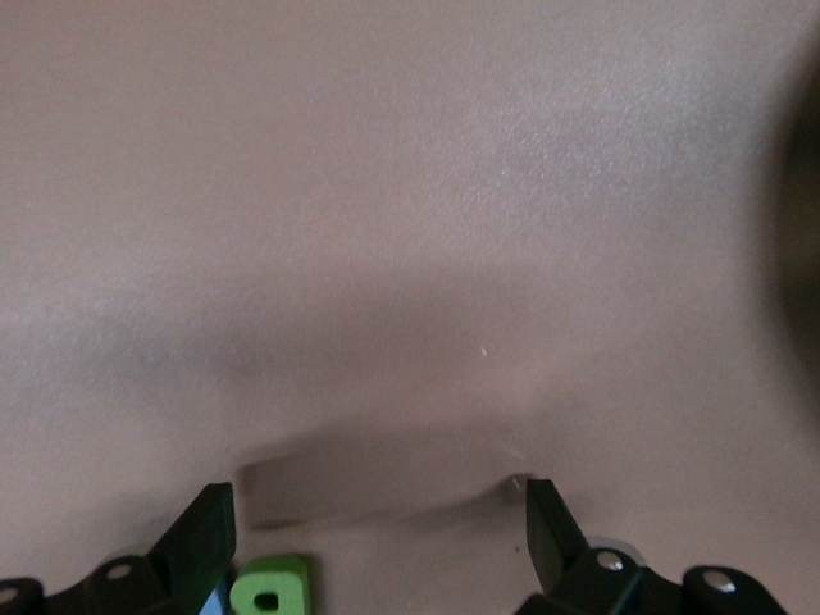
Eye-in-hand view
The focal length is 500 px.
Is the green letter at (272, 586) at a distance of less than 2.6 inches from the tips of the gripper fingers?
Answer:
yes
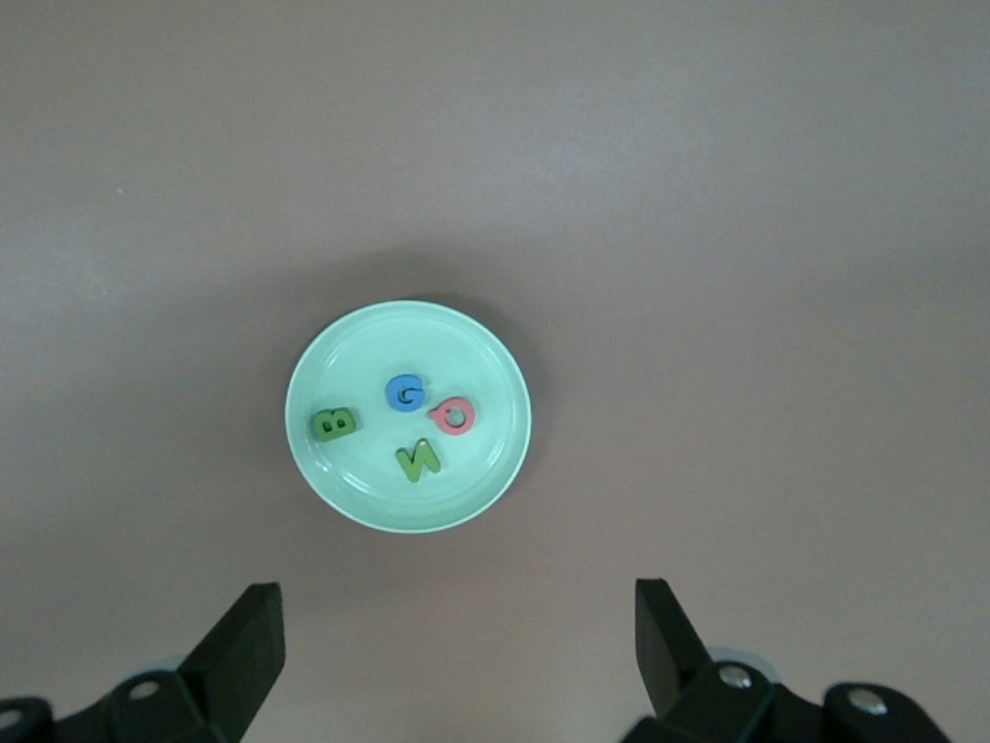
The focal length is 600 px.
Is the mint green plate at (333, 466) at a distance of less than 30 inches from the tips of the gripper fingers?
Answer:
yes
